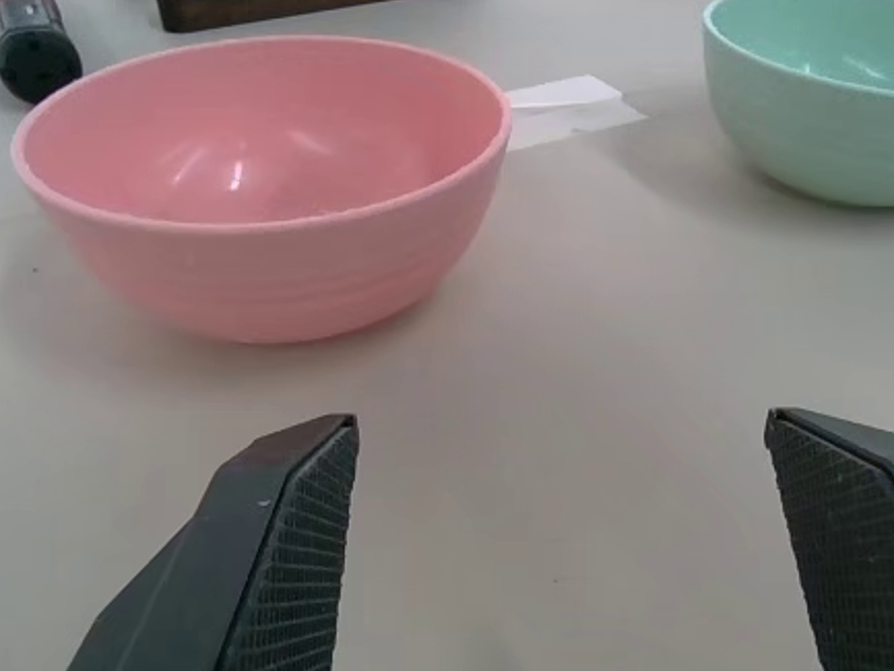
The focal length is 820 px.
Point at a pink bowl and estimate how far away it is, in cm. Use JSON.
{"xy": [265, 176], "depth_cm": 29.9}
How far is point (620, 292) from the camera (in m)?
0.276
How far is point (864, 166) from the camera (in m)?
0.285
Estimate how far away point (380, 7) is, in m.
0.530
